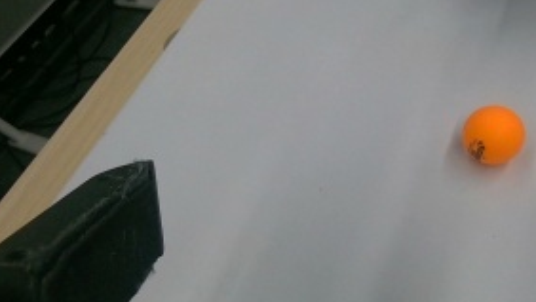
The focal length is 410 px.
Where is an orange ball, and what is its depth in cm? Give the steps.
Position in the image: (495, 132)
Edge pixels: (473, 113), (514, 155)
Size in pixels = √((514 - 473)² + (155 - 113)²) = 59 px
True size ≈ 3.8 cm
Depth = focal length · true size / size in pixels = 410 · 3.8 / 59 = 26.4 cm
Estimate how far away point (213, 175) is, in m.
0.353
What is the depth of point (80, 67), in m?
1.667
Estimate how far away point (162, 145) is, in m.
0.387
